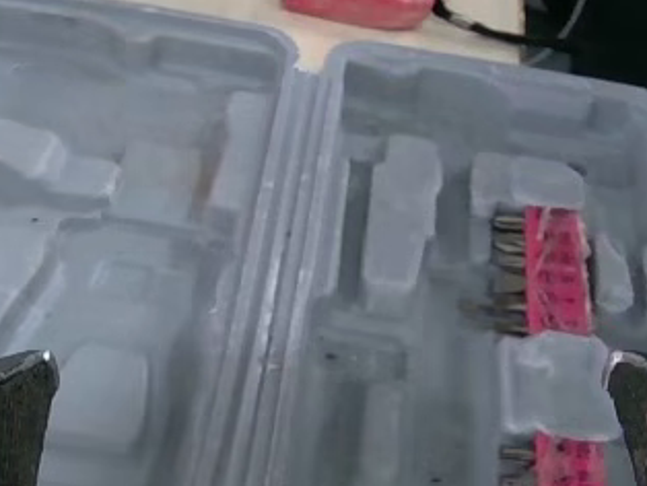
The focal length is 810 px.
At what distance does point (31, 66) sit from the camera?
11.05 inches

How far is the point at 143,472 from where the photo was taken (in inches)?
7.41

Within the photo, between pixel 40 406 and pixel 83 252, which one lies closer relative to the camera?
pixel 40 406

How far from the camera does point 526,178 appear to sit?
261mm

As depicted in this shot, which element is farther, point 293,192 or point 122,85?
point 122,85

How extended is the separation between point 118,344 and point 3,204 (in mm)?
62

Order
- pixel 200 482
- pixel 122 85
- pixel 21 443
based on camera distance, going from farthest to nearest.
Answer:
pixel 122 85 → pixel 200 482 → pixel 21 443

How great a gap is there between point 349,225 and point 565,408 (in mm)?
82

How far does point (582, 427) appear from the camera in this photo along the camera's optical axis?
0.203 m

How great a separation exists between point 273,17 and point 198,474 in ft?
0.661

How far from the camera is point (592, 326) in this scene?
0.231 meters

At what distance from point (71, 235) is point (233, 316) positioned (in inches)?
2.35

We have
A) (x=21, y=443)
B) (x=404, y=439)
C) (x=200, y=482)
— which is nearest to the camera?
(x=21, y=443)

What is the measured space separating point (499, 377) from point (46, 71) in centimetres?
18.6

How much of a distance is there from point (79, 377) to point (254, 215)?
0.225 ft

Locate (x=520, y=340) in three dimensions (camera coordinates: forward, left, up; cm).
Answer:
(22.2, -5.3, -2.7)

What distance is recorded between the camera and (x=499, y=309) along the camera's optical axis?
0.236 m

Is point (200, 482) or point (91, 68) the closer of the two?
point (200, 482)

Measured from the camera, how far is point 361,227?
0.246 metres

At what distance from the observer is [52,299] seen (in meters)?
0.218

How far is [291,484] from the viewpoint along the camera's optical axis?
0.190 meters

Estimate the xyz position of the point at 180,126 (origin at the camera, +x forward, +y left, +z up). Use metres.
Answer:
(0.272, 0.049, 0.039)

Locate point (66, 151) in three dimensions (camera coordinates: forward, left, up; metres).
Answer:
(0.246, 0.080, 0.029)
